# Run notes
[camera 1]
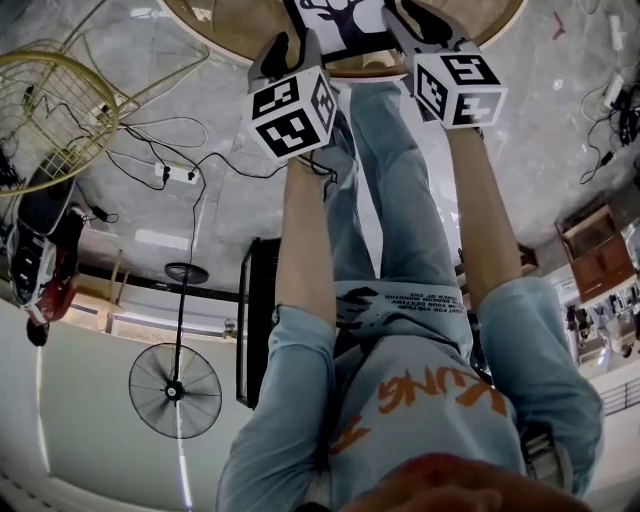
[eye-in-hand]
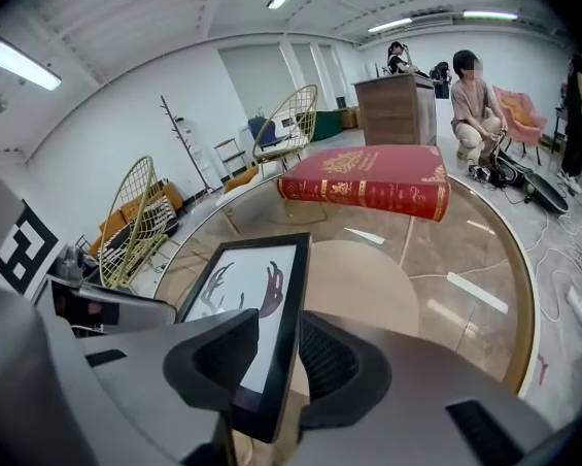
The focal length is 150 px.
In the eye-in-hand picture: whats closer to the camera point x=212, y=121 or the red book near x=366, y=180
red book near x=366, y=180
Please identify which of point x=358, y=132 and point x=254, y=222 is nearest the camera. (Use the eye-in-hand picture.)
point x=254, y=222
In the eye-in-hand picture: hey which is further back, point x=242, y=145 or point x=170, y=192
point x=242, y=145
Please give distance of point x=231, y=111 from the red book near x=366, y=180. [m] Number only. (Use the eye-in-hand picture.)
3.38
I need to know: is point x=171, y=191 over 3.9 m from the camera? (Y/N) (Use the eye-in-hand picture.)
N.
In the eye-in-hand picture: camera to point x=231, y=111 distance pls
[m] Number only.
2.42
